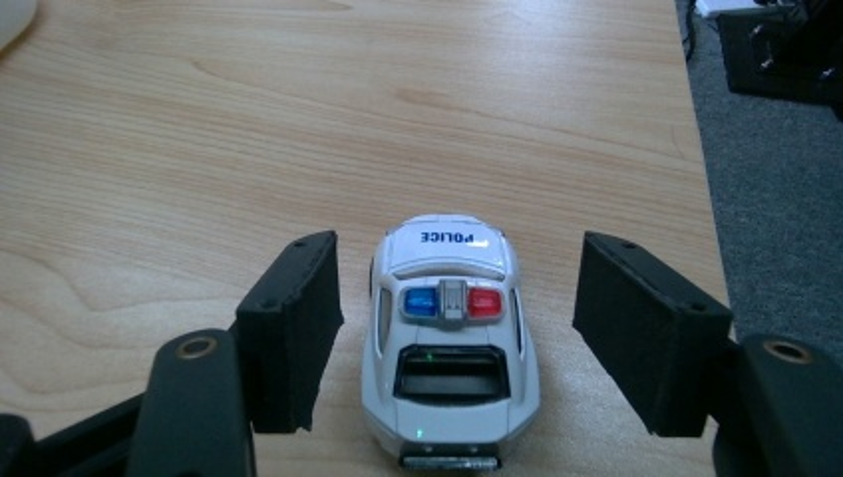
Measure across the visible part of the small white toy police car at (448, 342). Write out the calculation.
True size ≈ 3.8 cm
Endpoints: (366, 342), (531, 342)
Size in the image = 531 − 366 = 165 px
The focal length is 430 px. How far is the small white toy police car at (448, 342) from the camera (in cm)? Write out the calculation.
Depth = focal length × true size / size in the image = 430 × 3.8 / 165 = 9.9 cm
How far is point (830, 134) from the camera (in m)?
1.004
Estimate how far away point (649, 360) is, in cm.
7.3
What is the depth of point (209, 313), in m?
0.129
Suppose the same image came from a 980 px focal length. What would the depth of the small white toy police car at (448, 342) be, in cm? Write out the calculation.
Depth = focal length × true size / size in the image = 980 × 3.8 / 165 = 22.6 cm
